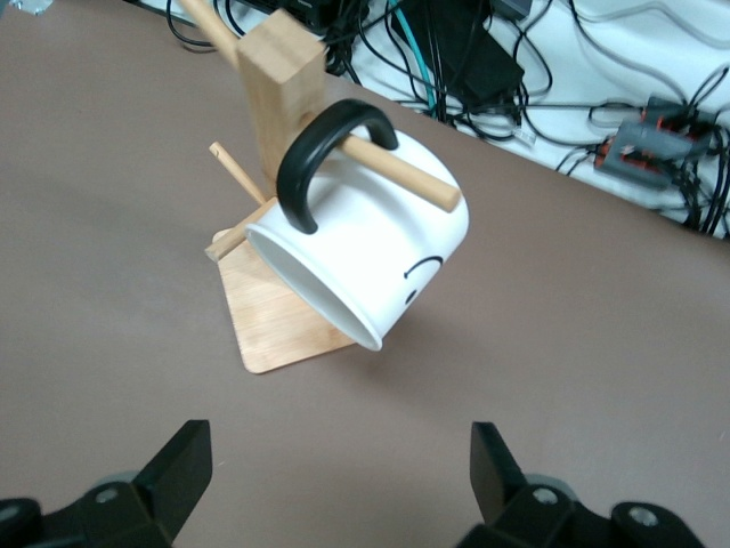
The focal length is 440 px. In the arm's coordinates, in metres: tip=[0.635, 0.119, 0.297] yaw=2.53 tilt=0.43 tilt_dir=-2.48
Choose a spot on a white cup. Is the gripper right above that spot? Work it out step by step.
White cup: at (379, 242)
Spot straight below the gripper: (321, 434)
Error right in the image ≈ 0.019 m
Error up in the image ≈ 0.086 m
Image right, in the arm's axes = (cos(yaw), sin(yaw)) = (cos(2.53), sin(2.53)) = (-0.819, 0.574)
Image up, in the arm's axes = (-sin(yaw), cos(yaw)) = (-0.574, -0.819)
Move = error right × image right + error up × image up = 0.019 × (-0.819, 0.574) + 0.086 × (-0.574, -0.819) = (-0.065, -0.060) m
Target = tip + move = (0.635, 0.119) + (-0.065, -0.060) = (0.570, 0.059) m
Length of the move = √((-0.065)² + (-0.060)²) = 0.088 m
Lined up (within 0.02 m)? 0.088 ≥ 0.02, so no
